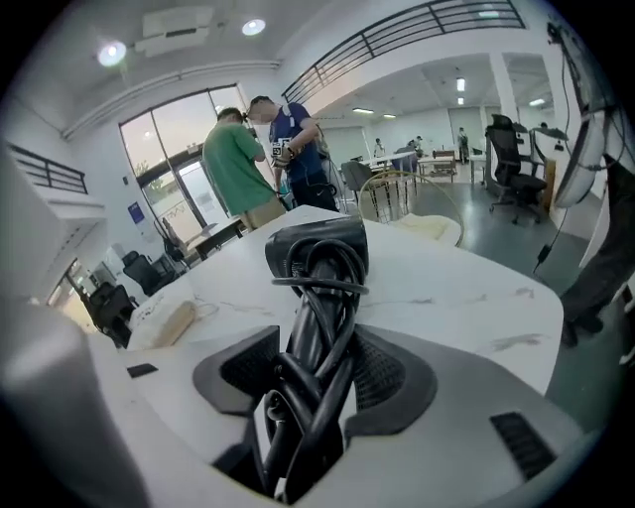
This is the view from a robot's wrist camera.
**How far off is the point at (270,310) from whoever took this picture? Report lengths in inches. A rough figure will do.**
I'd estimate 8 in.

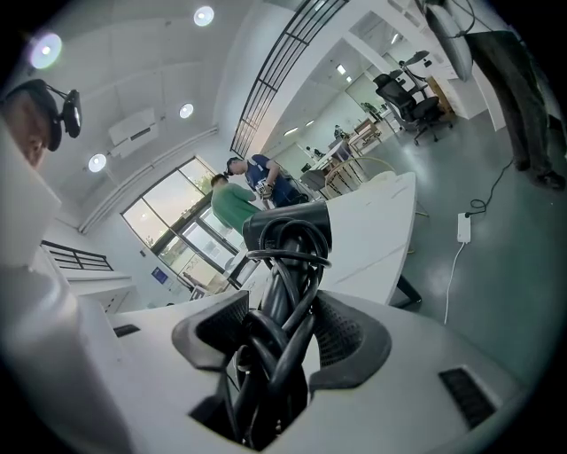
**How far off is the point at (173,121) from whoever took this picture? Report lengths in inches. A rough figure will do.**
I'd estimate 126 in.

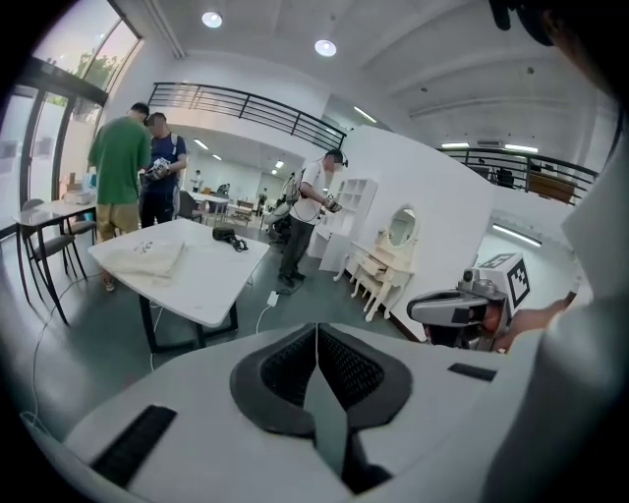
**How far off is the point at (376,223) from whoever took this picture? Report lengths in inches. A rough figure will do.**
I'd estimate 99 in.

